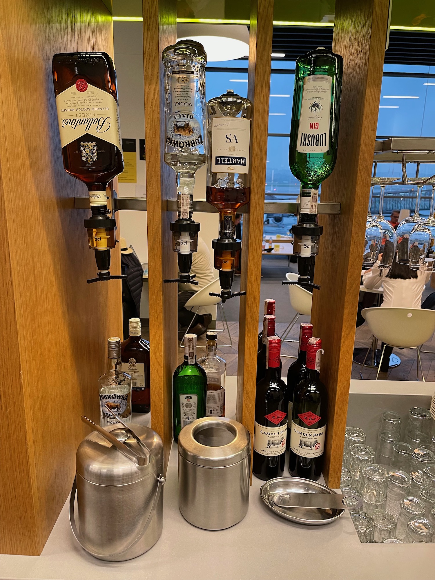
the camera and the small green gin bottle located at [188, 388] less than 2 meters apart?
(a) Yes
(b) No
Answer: a
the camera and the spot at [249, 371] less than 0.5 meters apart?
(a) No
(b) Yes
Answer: a
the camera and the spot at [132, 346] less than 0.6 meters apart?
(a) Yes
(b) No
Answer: b
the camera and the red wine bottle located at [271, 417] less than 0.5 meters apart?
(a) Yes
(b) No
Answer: b
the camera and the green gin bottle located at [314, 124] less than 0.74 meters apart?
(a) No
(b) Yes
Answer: a
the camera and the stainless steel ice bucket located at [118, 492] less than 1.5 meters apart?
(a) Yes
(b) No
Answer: a
